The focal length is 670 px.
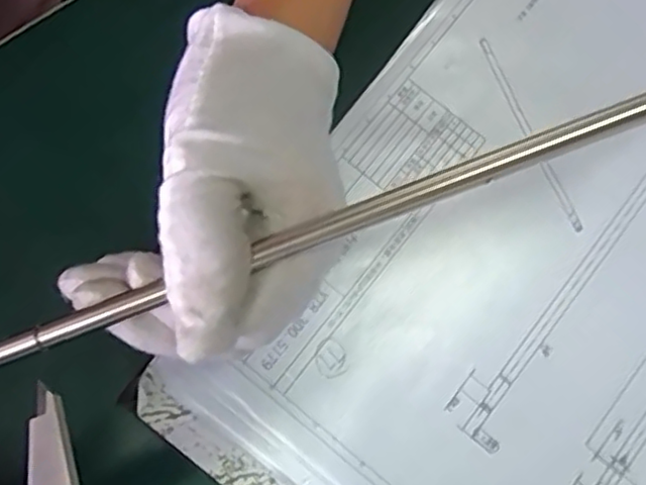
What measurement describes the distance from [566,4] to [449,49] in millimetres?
54

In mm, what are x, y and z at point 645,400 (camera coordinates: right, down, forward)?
(124, 61, 263)

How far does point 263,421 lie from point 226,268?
92 mm

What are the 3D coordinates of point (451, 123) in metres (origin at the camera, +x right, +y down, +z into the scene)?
(0.053, -0.049, 0.275)

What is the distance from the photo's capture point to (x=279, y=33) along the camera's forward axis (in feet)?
0.705

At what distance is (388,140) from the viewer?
0.897 feet

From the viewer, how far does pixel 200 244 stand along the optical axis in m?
0.182

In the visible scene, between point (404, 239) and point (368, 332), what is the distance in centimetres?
3.9

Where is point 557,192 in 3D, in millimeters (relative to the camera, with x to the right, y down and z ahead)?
(94, -20, 271)

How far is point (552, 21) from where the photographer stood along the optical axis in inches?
11.03

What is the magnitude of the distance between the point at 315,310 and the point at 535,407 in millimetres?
92

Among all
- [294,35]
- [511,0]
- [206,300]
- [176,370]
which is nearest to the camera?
[206,300]

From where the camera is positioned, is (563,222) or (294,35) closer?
(294,35)

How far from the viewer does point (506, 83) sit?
278mm

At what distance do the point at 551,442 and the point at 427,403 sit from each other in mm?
49

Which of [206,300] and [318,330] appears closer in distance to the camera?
[206,300]

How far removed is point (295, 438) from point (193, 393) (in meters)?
0.042

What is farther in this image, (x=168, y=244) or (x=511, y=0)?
(x=511, y=0)

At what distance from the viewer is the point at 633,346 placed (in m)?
0.266

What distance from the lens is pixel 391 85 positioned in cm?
27.5

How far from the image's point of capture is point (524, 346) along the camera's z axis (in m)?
0.263

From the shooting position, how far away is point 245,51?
8.24 inches

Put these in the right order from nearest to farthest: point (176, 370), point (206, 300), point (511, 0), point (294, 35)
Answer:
point (206, 300), point (294, 35), point (176, 370), point (511, 0)
